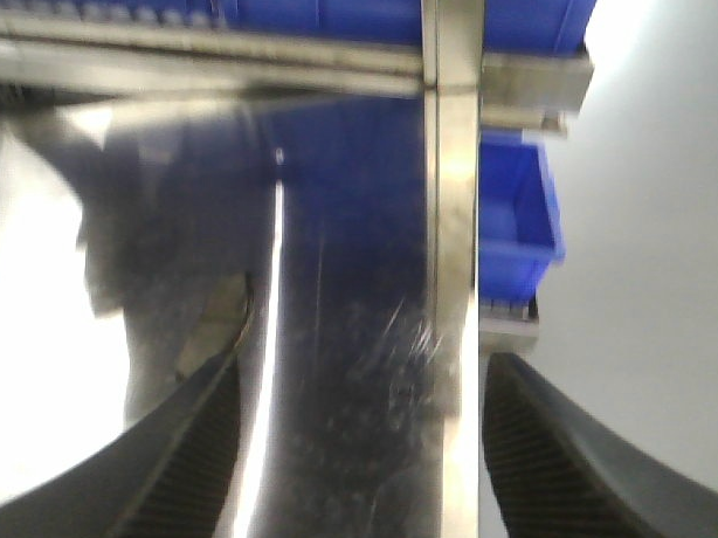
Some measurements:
### Camera-to-spot at pixel (451, 185) range?
Options: 21.1 in | 35.1 in
21.1 in

### Work out how far the spot at pixel (695, 445) is from the camera's viewpoint.
Options: 45.6 in | 31.9 in
45.6 in

### Based on this photo, what's the distance between the spot at pixel (263, 213) and the spot at pixel (536, 329)?
Options: 28.3 in | 40.2 in
28.3 in

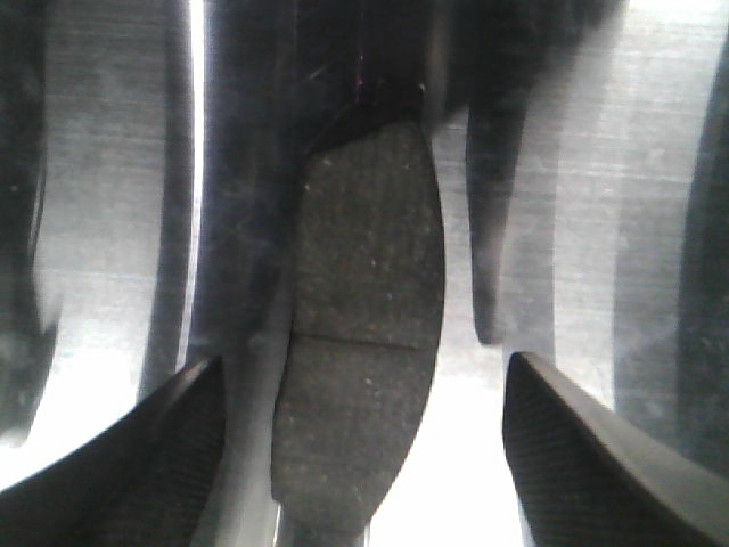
### Camera-to-spot at pixel (496, 52) range?
Options: 2.5 in | 5.1 in
5.1 in

### Work out how far the spot at pixel (171, 60) is from the camera's viewpoint.
Options: 2.7 in | 10.4 in | 5.3 in
5.3 in

### Based on this photo, what's the distance between the spot at pixel (499, 137) and the spot at pixel (414, 155)?
Options: 1.1 in | 0.7 in
1.1 in

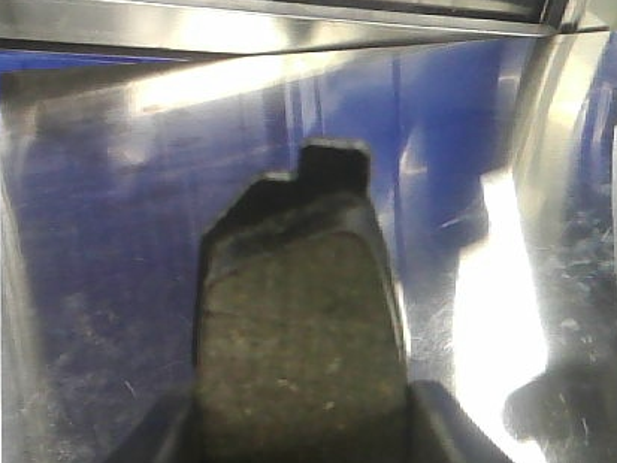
### Camera-to-spot at pixel (224, 96) range?
Options: 24.3 in | 43.3 in
24.3 in

### Work out how far the spot at pixel (550, 84) is from the camera's viewpoint.
Options: 16.5 in | 27.1 in | 10.1 in
27.1 in

### Based on this photo, what's the distance between the spot at pixel (324, 160) and the spot at pixel (214, 193)?
Options: 6.4 in | 16.3 in | 10.3 in
16.3 in

